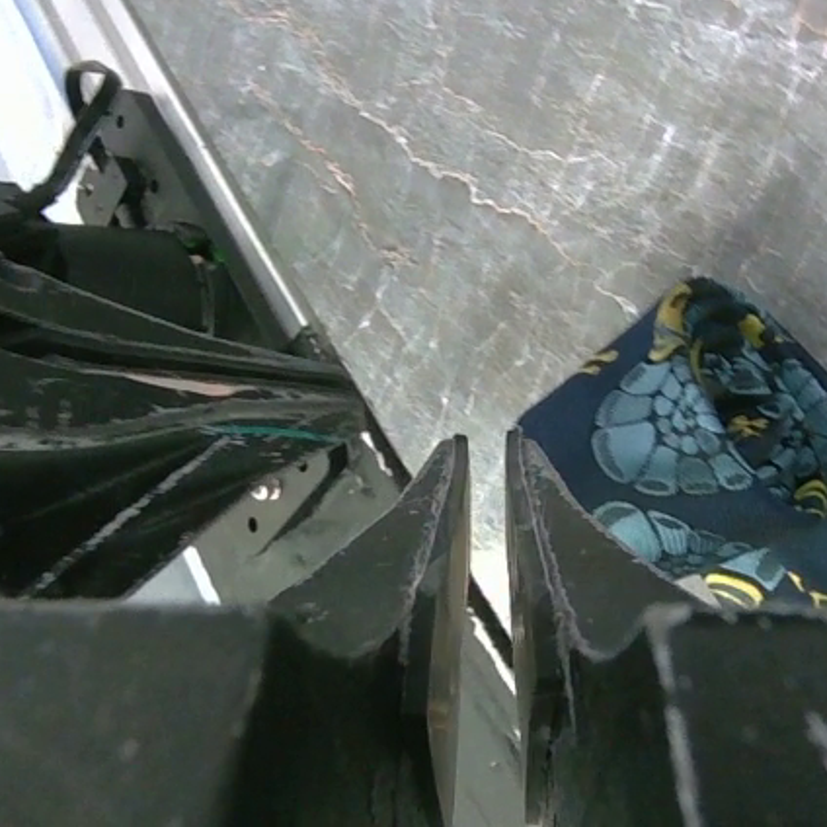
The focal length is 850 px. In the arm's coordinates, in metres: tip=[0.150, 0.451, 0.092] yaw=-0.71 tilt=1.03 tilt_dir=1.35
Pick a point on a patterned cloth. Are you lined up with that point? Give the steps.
Patterned cloth: at (708, 441)
Where the gripper would land if lowered vertically: (688, 421)
Offset right in the image ≈ 0.029 m
Offset up in the image ≈ 0.002 m
Image right, in the arm's axes = (cos(yaw), sin(yaw)) = (cos(-0.71), sin(-0.71)) = (0.758, -0.652)
Image up, in the arm's axes = (-sin(yaw), cos(yaw)) = (0.652, 0.758)
Move = offset right * image right + offset up * image up = 0.029 * (0.758, -0.652) + 0.002 * (0.652, 0.758) = (0.023, -0.017) m
Target = tip + move = (0.150, 0.451) + (0.023, -0.017) = (0.173, 0.434) m
Distance to move = sqrt(0.023^2 + (-0.017)^2) = 0.029 m
Lined up (within 0.02 m)? 0.029 >= 0.02, so no
